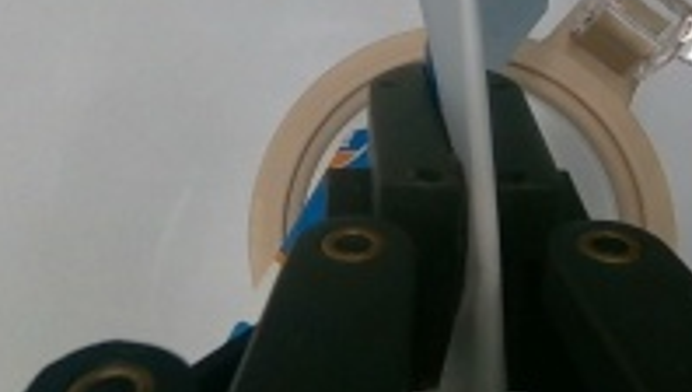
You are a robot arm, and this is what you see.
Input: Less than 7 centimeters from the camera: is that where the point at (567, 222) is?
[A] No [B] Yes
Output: [A]
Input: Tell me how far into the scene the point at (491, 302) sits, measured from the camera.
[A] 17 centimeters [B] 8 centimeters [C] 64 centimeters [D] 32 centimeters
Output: [B]
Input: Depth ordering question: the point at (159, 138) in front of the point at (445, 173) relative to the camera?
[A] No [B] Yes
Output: [A]
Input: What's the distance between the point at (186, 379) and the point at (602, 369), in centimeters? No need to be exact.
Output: 4 centimeters
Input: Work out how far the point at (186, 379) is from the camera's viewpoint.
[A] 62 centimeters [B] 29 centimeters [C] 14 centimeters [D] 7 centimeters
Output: [D]
